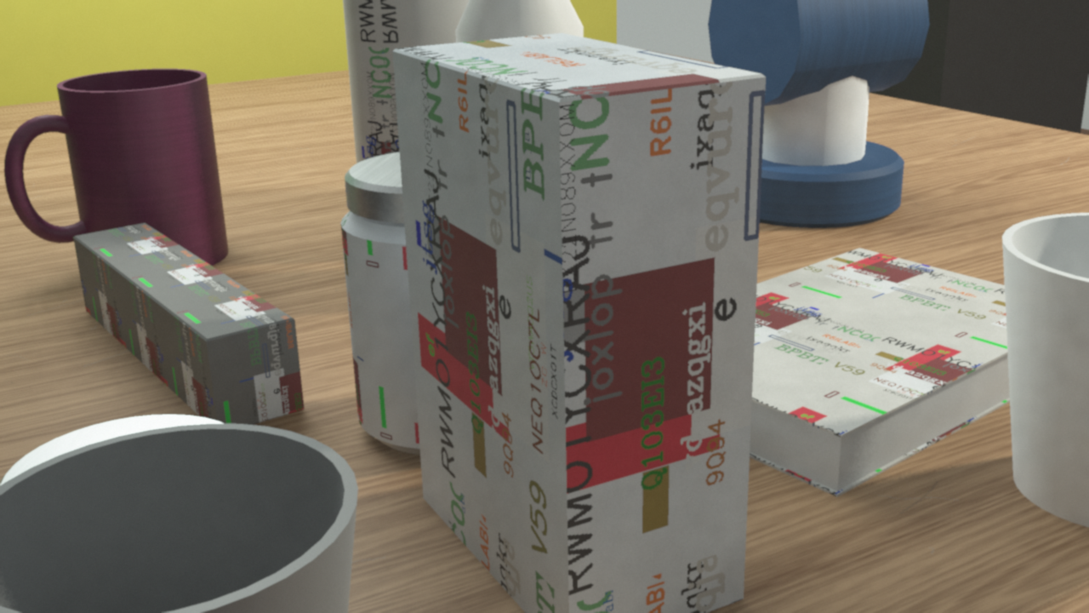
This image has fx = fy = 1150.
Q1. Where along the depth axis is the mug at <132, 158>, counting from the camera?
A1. Depth: 64 cm.

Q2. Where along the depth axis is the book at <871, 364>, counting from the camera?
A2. Depth: 46 cm.

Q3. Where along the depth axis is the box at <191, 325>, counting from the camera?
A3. Depth: 47 cm.

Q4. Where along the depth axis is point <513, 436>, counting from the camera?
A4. Depth: 34 cm.

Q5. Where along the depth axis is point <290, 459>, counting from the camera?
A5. Depth: 28 cm.

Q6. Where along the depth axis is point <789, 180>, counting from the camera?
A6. Depth: 72 cm.

